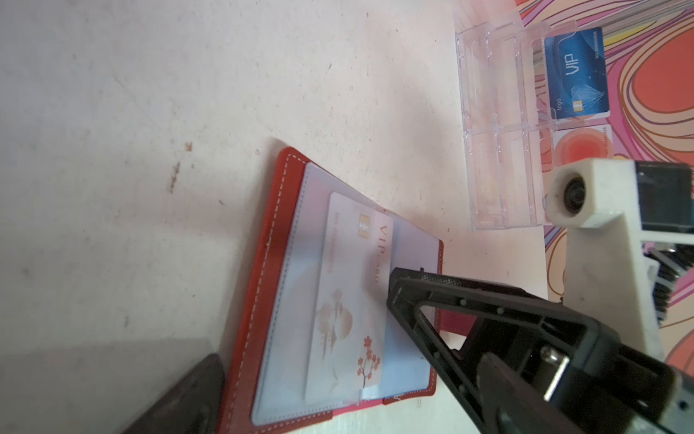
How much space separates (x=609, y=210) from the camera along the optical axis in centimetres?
12.5

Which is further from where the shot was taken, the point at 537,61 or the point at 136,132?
the point at 537,61

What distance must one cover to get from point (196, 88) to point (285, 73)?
0.043 m

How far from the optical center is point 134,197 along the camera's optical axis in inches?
3.30

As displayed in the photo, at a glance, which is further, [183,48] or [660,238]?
[660,238]

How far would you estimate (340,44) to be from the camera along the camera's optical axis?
15.5 centimetres

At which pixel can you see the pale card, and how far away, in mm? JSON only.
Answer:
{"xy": [346, 314], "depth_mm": 134}

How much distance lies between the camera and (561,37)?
11.44 inches

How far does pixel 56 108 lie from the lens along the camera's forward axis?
73mm

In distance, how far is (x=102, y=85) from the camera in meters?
0.080

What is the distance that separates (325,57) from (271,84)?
0.041 metres

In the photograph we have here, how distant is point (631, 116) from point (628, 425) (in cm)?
77.7

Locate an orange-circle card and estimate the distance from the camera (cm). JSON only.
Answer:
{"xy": [577, 146], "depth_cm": 28.3}

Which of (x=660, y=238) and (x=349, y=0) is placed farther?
(x=349, y=0)

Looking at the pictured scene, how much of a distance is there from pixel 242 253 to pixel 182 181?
32 mm

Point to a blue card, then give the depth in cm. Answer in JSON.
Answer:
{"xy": [575, 73], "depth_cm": 28.7}

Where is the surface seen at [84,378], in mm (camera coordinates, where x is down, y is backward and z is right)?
(40, -74, -70)

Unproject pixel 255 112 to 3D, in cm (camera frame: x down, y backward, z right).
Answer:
(-4.0, -11.4, -3.8)

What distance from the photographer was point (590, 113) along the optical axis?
0.932 feet

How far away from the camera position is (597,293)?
13.8 cm
